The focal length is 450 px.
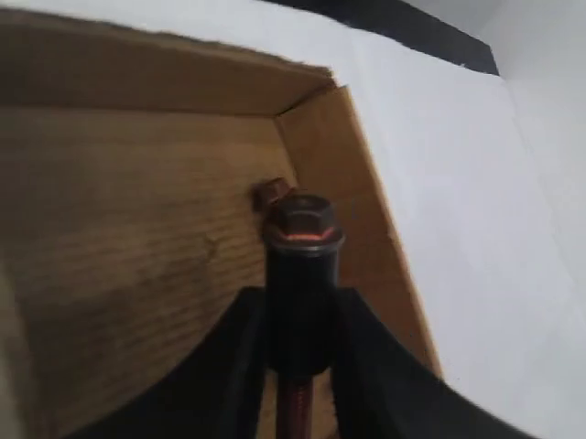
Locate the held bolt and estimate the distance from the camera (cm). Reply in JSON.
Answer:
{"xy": [302, 225], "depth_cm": 10.5}

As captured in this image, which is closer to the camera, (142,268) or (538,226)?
(142,268)

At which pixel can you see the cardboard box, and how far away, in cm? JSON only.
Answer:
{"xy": [137, 229], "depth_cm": 15.5}

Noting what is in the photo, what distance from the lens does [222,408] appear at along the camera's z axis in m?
0.066

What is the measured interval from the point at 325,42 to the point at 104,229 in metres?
0.198

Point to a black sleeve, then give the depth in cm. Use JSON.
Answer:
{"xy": [300, 306], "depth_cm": 10.6}

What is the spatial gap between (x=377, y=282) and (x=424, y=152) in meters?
0.184

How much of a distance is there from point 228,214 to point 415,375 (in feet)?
0.401

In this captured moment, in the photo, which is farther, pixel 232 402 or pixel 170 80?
pixel 170 80

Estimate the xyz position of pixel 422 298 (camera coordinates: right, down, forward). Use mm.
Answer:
(82, 63, 289)

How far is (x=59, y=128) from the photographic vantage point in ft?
0.479

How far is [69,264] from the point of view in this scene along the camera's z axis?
136mm

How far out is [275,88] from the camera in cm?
19.2

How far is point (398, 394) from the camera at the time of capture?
7.1cm

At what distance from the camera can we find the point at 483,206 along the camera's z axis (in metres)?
0.419

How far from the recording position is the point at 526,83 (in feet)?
1.954

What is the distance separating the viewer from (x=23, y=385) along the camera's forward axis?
0.387 ft

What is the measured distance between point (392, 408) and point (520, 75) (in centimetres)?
63.4

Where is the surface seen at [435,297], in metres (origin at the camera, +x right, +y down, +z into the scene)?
(0.094, 0.065, 0.302)

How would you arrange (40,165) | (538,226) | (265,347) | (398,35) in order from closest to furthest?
(265,347)
(40,165)
(398,35)
(538,226)
